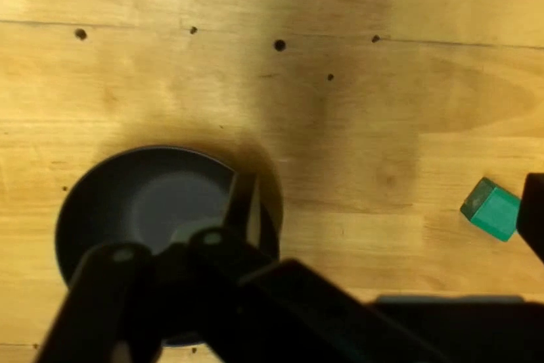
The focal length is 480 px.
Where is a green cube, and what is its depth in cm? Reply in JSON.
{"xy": [491, 204], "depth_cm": 41.6}
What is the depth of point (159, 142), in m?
0.415
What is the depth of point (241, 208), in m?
0.130
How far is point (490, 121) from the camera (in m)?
0.411
